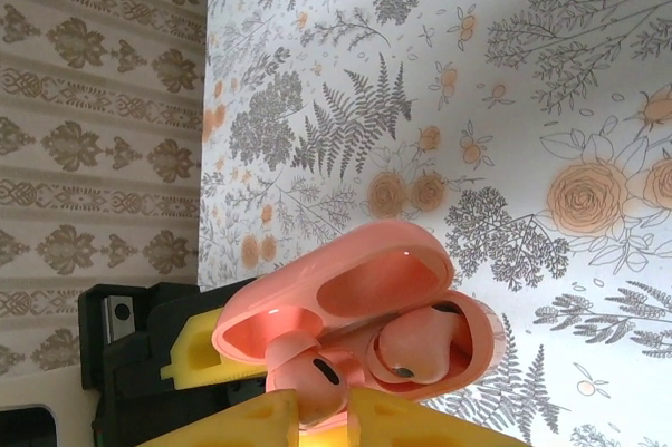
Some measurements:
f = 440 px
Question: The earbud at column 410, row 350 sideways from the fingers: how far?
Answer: right: 1.7 cm

